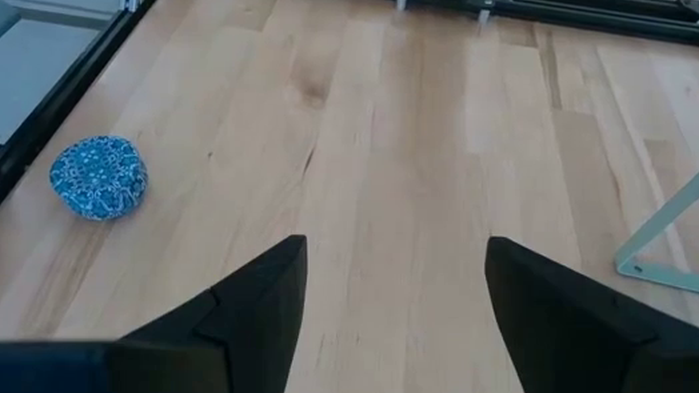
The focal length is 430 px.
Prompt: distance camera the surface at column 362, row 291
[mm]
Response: roughly 325 millimetres

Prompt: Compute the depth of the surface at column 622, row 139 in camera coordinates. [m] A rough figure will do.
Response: roughly 0.43 metres

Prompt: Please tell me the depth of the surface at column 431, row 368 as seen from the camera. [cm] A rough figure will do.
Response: roughly 30 centimetres

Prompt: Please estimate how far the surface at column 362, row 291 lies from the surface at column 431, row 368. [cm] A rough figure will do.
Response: roughly 7 centimetres

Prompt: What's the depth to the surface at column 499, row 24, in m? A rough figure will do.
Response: roughly 0.54 metres

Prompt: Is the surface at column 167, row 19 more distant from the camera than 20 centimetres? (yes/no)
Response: yes

